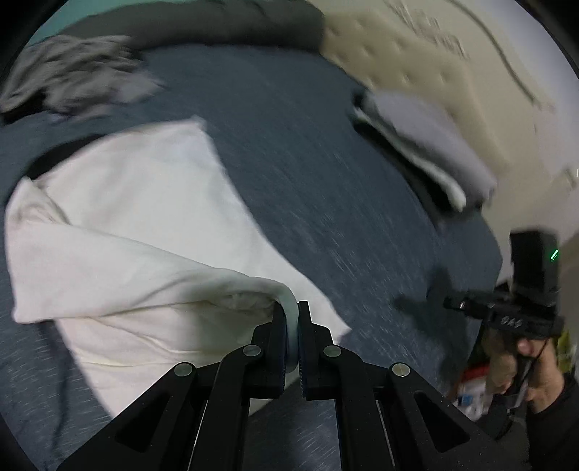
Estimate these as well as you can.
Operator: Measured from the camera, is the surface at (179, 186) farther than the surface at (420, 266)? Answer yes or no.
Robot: No.
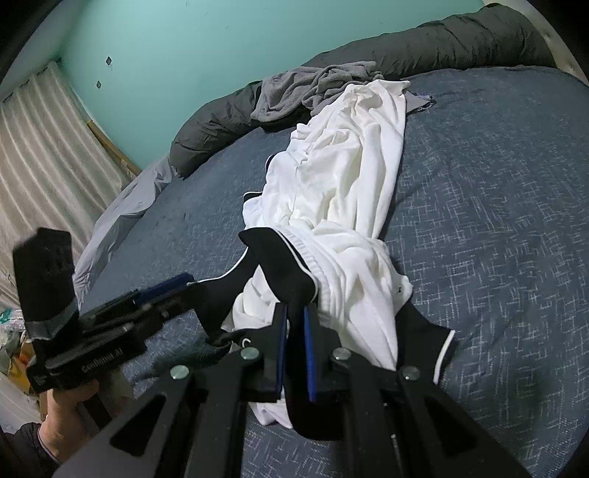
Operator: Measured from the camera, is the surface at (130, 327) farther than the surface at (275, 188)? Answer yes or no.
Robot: No.
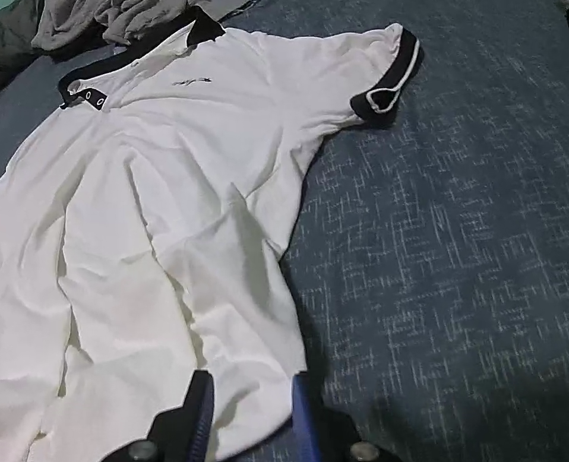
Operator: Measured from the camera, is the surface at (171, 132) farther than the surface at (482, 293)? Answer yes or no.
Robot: Yes.
